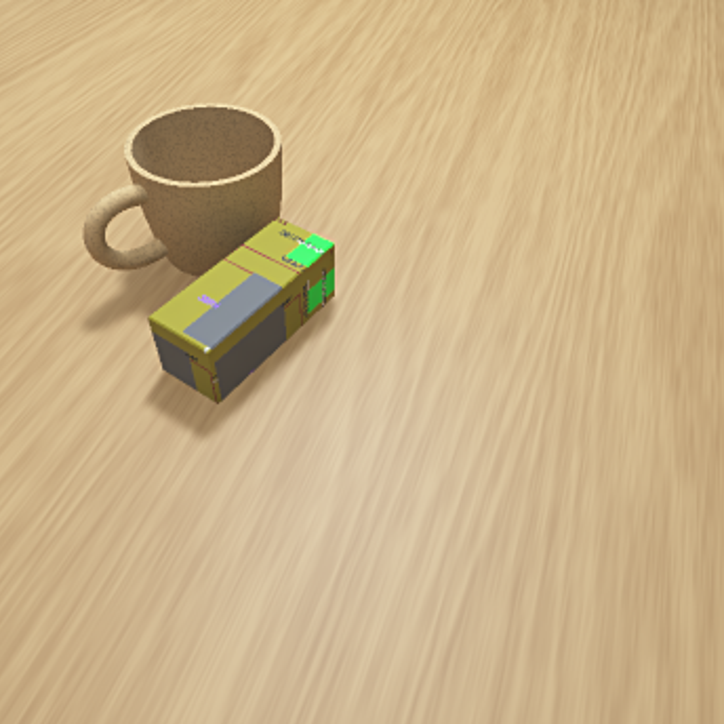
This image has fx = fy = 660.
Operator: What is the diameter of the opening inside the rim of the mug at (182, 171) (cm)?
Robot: Approx. 7 centimeters.
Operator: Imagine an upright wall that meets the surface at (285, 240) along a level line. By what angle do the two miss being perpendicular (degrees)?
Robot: Approx. 0°.
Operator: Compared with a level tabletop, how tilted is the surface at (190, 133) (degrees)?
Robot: Approx. 88°.
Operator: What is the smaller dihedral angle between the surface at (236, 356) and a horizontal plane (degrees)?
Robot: Approx. 90°.
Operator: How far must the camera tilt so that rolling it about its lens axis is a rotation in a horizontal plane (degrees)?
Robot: Approx. 42°.
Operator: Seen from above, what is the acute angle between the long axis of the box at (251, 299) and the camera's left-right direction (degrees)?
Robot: Approx. 56°.
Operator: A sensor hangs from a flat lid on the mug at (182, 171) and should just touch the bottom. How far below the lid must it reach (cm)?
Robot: Approx. 6 centimeters.
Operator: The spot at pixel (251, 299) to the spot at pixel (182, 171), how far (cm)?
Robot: Approx. 12 centimeters.
